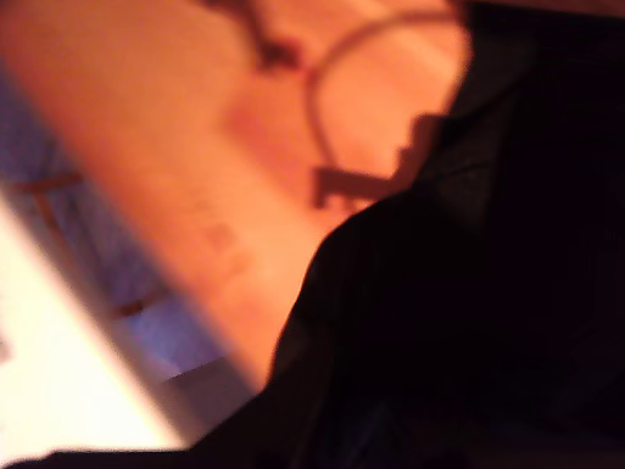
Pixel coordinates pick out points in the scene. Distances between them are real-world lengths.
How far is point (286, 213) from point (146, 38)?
0.413 feet

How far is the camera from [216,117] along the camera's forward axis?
0.275m

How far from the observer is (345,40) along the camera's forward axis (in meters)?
0.226

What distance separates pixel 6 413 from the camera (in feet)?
1.406

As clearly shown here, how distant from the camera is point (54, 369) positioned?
383mm

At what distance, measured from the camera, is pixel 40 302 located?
0.381m

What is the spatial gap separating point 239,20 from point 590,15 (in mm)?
151

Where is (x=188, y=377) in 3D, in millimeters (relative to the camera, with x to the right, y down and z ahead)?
(-71, 82, 326)

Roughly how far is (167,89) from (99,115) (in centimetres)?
6.3

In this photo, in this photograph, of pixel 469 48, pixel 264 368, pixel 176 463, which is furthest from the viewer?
pixel 264 368

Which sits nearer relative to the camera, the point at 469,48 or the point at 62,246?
the point at 469,48

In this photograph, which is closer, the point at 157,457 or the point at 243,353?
the point at 157,457

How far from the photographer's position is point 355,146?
231 mm

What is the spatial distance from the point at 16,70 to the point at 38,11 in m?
0.047

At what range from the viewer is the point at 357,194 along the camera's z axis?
234 mm

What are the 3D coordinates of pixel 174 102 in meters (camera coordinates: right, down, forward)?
(-0.071, -0.069, 0.291)

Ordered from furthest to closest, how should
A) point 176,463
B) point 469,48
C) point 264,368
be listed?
point 264,368 > point 469,48 > point 176,463

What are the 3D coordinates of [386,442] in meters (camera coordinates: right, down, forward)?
(0.012, 0.035, 0.093)

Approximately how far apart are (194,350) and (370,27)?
199 mm

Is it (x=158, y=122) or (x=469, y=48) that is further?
(x=158, y=122)

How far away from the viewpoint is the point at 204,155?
11.22 inches

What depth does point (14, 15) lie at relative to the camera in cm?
36.4
